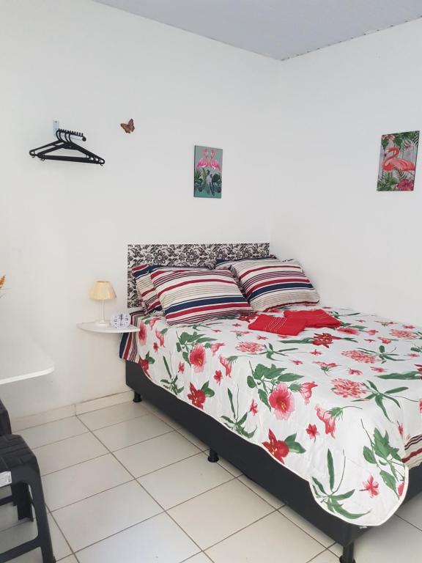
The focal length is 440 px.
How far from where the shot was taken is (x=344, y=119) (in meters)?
3.24

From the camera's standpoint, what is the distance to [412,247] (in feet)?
9.57

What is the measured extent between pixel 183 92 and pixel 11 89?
1167mm

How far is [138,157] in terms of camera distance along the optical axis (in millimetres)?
3031

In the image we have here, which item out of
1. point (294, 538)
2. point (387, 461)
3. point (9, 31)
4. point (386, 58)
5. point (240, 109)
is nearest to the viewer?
point (387, 461)

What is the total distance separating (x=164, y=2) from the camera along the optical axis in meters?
2.67

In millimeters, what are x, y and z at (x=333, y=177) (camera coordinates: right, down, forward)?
(927, -783, 3357)

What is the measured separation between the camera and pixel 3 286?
2.63 m

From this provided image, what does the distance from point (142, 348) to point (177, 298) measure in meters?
0.43

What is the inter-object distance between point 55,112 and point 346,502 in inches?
99.9

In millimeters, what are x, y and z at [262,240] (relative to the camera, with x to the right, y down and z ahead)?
(447, -359, 3850)

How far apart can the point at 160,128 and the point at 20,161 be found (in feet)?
3.22

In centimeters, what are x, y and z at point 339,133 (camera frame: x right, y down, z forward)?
(95, -109, 329)

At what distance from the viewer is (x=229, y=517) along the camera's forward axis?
6.67ft

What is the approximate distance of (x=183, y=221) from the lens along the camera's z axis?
10.9ft

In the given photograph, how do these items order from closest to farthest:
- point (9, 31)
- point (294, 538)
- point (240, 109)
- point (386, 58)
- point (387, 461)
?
point (387, 461), point (294, 538), point (9, 31), point (386, 58), point (240, 109)

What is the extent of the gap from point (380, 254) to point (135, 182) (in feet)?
5.79

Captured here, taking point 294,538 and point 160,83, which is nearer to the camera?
point 294,538

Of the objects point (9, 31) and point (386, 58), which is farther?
point (386, 58)

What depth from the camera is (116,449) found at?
2580 millimetres

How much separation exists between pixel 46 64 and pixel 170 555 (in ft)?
8.62

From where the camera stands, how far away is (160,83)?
3.04 meters

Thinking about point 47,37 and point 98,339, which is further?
point 98,339
